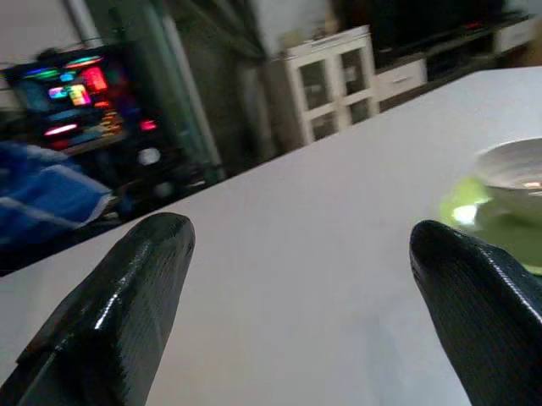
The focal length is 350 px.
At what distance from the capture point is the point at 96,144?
0.930m

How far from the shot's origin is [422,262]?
0.094 m

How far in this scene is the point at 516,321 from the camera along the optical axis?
6.1cm

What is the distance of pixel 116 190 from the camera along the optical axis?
0.923 metres

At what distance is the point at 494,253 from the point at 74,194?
826 millimetres

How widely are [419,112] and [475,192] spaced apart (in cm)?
47.5

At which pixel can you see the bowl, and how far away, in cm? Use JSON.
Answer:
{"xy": [517, 174], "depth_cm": 40.6}

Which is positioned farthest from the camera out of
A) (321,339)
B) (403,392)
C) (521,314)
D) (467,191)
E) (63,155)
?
(63,155)

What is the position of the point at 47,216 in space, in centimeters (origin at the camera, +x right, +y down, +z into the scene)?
(-47.1, 2.9, 70.3)

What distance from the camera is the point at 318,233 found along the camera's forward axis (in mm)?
458

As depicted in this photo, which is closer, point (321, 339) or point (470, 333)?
point (470, 333)

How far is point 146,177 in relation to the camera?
37.76 inches

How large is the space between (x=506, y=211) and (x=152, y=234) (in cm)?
41.9

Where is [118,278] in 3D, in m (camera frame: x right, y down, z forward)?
(-0.030, 0.015, 0.066)

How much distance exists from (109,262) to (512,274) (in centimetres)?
8.0

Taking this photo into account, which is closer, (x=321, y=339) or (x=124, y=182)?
(x=321, y=339)

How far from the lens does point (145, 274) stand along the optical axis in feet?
0.230

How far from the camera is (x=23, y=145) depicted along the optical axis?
79.1cm
